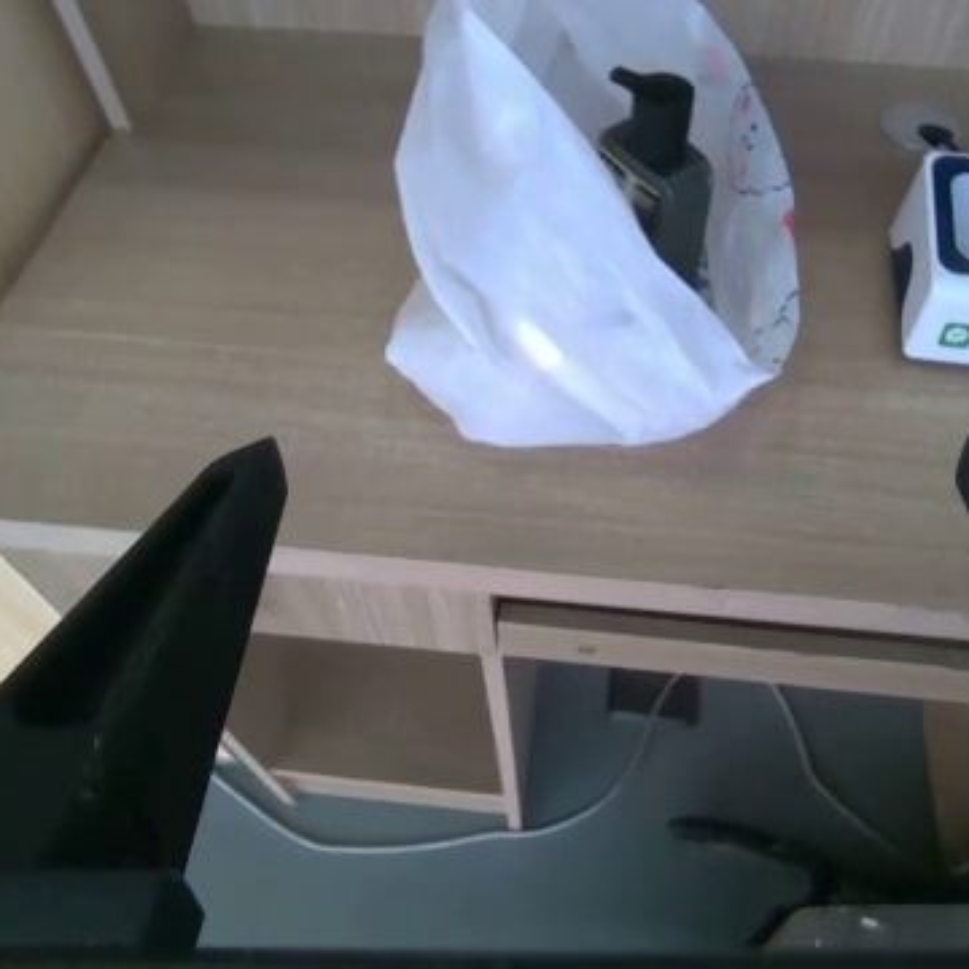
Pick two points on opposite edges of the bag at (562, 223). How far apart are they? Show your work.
Physical span ≈ 21.2 cm
Edges: (405, 223), (790, 223)
Span in pixels = 790 − 405 = 385 px
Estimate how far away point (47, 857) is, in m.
0.07
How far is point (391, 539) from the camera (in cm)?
44.1
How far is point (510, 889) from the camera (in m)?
1.00
